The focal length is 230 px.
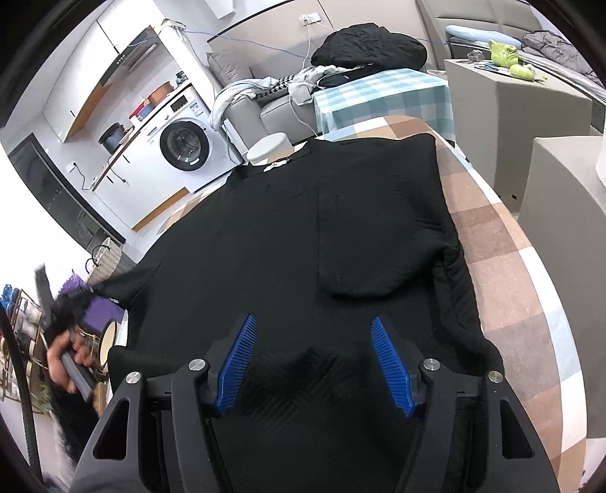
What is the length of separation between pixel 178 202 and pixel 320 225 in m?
2.522

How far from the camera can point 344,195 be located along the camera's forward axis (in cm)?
30.1

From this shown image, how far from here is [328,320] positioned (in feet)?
0.662

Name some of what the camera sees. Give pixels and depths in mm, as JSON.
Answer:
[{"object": "white stool", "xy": [270, 148], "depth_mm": 1437}, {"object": "black sweater", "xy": [303, 242], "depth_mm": 282}, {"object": "worktop", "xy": [503, 265], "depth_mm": 169}, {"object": "washing machine", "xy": [186, 146], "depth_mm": 1858}]

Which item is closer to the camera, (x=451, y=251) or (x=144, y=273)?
(x=451, y=251)

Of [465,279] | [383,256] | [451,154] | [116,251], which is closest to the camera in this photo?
[465,279]

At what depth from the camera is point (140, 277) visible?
38.4 centimetres

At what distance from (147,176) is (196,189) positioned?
2.209 feet

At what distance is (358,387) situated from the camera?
151 millimetres

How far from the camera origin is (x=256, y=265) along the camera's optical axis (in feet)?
0.962

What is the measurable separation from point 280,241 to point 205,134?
6.572 feet

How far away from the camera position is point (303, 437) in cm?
13.9

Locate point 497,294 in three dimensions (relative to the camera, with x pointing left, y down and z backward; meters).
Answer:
(-0.174, 0.035, -0.159)

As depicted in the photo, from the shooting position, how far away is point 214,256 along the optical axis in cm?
34.7

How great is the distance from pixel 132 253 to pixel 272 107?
240.1cm

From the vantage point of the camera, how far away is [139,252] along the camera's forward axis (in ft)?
7.056

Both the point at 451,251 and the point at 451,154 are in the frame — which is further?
the point at 451,154

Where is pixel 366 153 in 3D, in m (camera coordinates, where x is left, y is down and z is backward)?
(-0.092, -0.168, -0.340)
